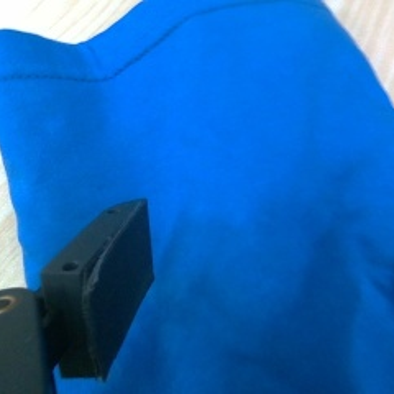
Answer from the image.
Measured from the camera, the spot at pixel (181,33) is 166mm away.
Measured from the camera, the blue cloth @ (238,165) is 138mm away.
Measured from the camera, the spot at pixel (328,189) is 132mm away.
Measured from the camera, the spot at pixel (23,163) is 139mm away.
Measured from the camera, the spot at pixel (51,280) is 65mm away.
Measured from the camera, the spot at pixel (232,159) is 139mm away.
